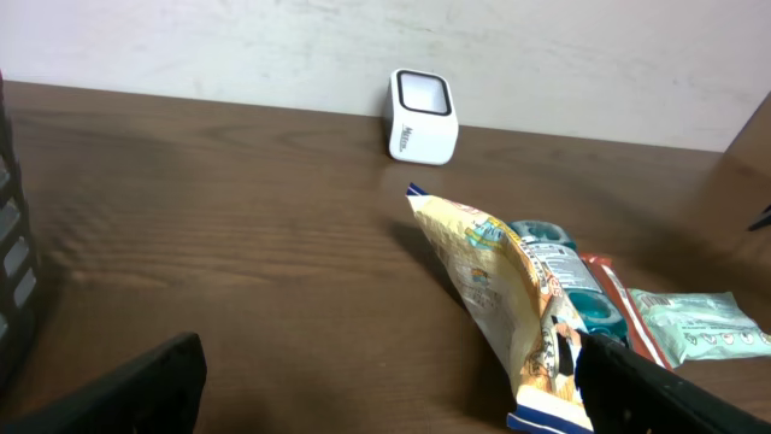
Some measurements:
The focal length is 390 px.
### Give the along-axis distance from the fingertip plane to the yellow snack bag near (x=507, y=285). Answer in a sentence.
The axial distance from the jaws to the yellow snack bag is 5.7 inches.

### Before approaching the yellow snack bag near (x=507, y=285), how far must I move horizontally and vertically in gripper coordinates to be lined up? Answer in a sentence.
Aligning the claw with the yellow snack bag near (x=507, y=285) in the gripper's own frame takes 3.2 inches right and 3.3 inches down.

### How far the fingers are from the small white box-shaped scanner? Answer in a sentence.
Right now, the small white box-shaped scanner is 17.1 inches from the gripper tips.

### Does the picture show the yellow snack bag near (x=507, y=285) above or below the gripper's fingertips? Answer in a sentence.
In the picture, the yellow snack bag near (x=507, y=285) is above the gripper's fingertips.

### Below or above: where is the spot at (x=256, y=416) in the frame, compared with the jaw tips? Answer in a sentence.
In the frame, the spot at (x=256, y=416) is below the jaw tips.

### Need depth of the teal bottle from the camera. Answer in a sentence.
In camera coordinates, the teal bottle has a depth of 14.8 inches.

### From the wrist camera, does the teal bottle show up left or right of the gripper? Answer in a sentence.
With the gripper as reference, the teal bottle sits to the right.

